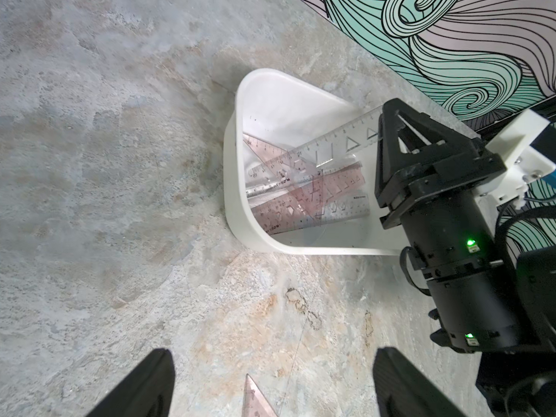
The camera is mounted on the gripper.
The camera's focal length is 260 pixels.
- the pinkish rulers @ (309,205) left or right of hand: Right.
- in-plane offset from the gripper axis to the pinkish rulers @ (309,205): 4.1 centimetres right / 3.8 centimetres down.
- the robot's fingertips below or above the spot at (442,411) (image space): Above.
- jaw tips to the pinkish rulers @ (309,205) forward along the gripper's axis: 21.3 centimetres.
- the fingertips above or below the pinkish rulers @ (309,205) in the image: Below.
